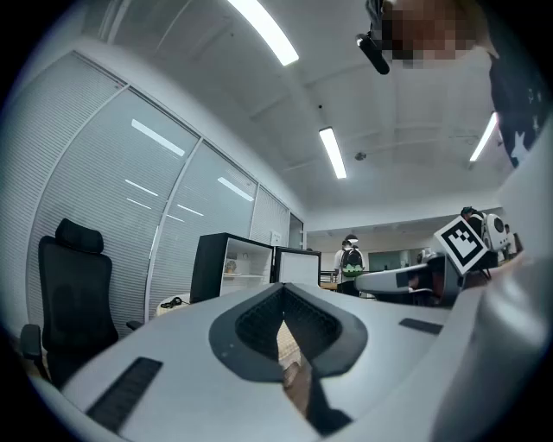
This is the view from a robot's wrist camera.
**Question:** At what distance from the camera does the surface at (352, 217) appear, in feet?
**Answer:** 10

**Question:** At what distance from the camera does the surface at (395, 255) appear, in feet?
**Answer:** 13

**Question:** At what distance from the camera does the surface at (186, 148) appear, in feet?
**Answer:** 4

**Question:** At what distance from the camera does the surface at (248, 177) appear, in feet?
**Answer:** 7

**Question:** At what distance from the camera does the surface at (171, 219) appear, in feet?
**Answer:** 3

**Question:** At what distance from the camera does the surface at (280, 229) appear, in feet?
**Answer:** 9

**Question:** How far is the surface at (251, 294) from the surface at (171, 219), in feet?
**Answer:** 4

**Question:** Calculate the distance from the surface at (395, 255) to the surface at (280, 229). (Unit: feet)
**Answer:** 15

